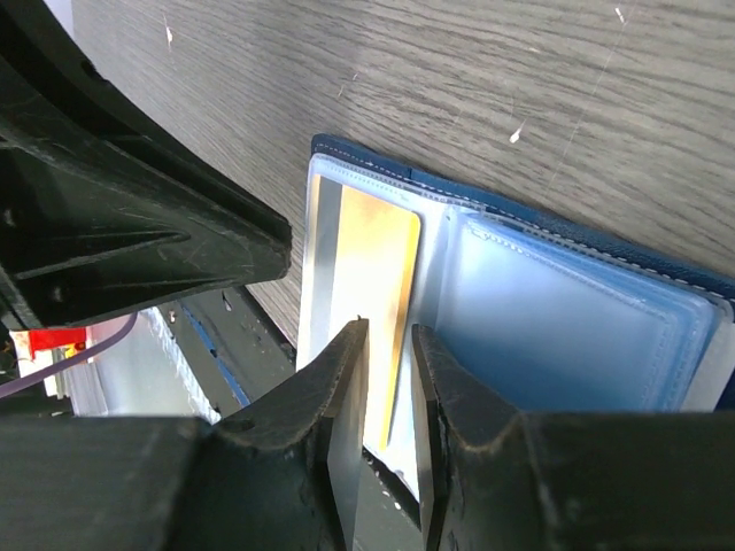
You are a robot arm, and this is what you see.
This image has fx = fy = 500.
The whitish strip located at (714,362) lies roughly 9 centimeters from the fingertips.
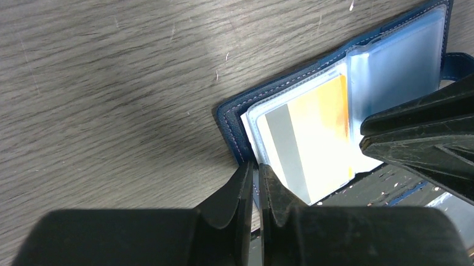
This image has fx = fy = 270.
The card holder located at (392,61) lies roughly 10 centimeters from the fingertips.
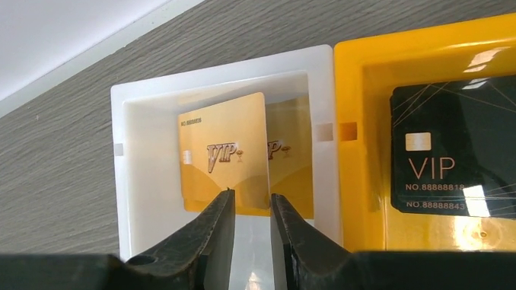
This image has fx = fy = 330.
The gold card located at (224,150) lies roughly 3 centimeters from the fingertips.
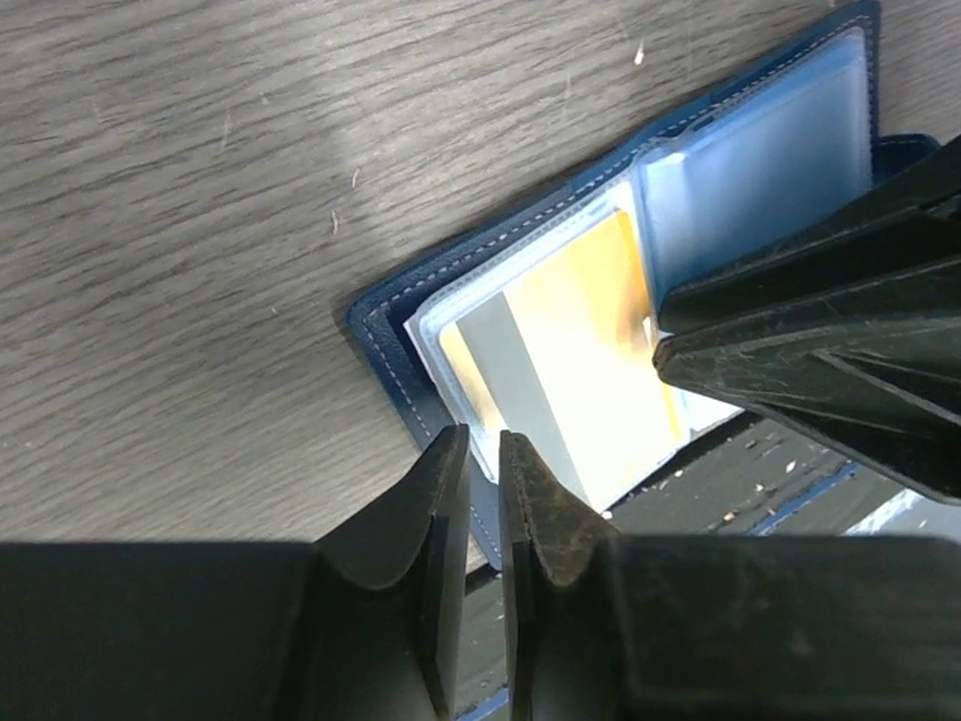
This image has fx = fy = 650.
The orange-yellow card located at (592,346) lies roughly 4 centimeters from the fingertips.
